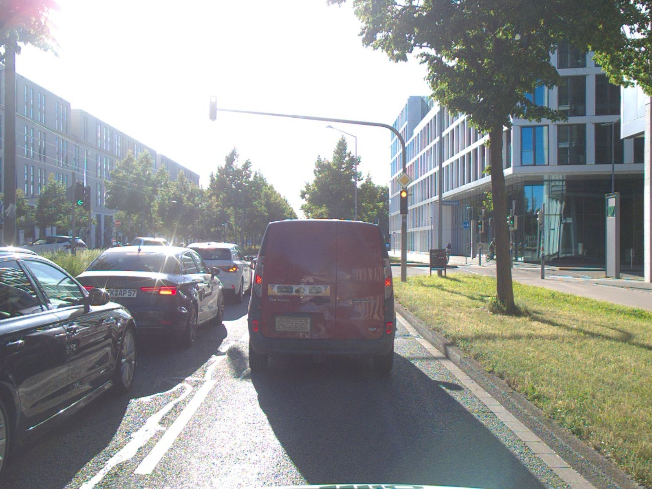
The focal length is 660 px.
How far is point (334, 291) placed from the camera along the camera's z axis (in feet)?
24.6

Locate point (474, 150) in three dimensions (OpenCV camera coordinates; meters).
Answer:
(14.18, -8.56, 62.33)

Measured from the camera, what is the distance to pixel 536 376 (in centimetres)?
687

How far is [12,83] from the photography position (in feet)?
60.2

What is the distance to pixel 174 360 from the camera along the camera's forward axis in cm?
860

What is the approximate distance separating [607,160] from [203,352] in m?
45.5

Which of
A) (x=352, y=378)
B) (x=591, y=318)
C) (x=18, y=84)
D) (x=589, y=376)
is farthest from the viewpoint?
(x=18, y=84)

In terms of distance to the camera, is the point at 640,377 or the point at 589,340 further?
the point at 589,340

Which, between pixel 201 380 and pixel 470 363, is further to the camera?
pixel 470 363

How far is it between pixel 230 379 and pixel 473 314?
21.4 feet

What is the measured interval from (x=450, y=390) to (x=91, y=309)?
147 inches

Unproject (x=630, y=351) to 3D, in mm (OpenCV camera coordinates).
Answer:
(4056, 1356, 8713)

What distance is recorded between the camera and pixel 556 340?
9.51 meters

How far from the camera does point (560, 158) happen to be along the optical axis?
4893 centimetres

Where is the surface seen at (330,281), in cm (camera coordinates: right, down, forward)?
(5, 40, 744)

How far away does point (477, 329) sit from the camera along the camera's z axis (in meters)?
10.4

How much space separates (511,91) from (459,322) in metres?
4.98

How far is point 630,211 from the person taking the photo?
170ft

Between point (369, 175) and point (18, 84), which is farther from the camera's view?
point (369, 175)

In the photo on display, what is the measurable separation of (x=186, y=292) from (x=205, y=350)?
850 mm

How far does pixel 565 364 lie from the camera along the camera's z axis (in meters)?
7.75

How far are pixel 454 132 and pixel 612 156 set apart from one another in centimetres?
2403

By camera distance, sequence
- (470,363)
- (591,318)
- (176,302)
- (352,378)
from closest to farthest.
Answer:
1. (352,378)
2. (470,363)
3. (176,302)
4. (591,318)
